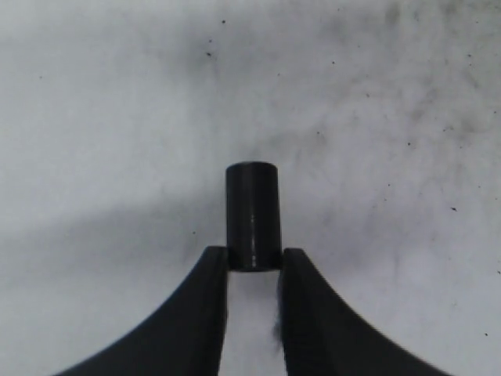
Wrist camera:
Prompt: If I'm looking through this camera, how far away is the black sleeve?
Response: 0.116 m.

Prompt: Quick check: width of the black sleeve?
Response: 0.017 m.

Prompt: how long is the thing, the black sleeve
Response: 0.033 m.

